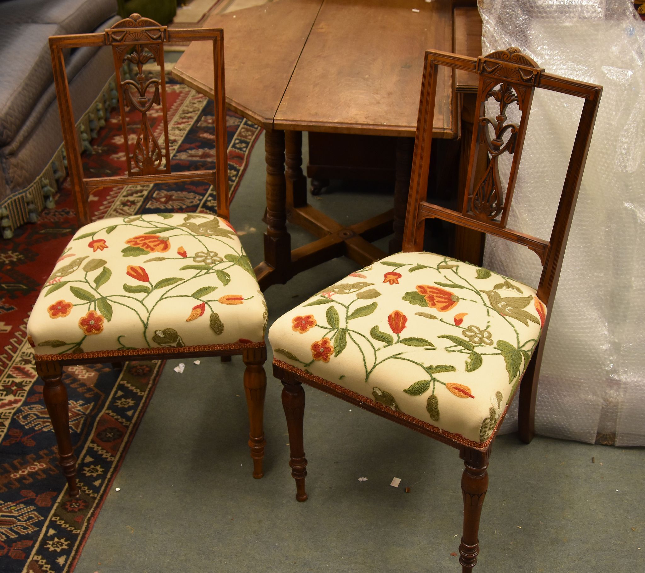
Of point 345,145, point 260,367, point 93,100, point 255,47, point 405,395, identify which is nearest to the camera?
point 405,395

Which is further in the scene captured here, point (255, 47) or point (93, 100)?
point (93, 100)

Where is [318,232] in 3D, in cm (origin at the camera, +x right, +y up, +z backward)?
(-1, 19, -246)

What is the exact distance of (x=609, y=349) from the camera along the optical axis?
5.66ft

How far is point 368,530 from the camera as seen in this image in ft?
5.16

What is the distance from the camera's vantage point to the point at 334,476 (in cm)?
170

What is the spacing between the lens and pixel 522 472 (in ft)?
5.59

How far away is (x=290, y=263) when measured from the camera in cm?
223

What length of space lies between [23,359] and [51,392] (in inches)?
24.8

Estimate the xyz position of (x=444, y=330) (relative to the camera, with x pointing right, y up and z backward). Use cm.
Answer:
(23, -8, -133)

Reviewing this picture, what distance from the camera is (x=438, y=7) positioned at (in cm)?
232

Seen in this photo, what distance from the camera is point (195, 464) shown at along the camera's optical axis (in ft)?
5.67

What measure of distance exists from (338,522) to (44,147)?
1885mm

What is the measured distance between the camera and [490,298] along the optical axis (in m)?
1.44

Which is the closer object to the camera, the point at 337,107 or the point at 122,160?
the point at 337,107

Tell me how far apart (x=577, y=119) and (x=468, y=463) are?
2.89 ft

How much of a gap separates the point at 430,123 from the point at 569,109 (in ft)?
1.26

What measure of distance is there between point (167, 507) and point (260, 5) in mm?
1657

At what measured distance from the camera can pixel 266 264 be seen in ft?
7.28

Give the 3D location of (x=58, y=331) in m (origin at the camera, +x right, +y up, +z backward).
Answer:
(-0.53, -0.09, -1.40)

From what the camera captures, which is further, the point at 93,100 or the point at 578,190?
the point at 93,100

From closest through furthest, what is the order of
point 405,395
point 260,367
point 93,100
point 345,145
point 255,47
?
point 405,395 < point 260,367 < point 255,47 < point 345,145 < point 93,100

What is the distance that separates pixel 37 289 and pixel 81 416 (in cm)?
61
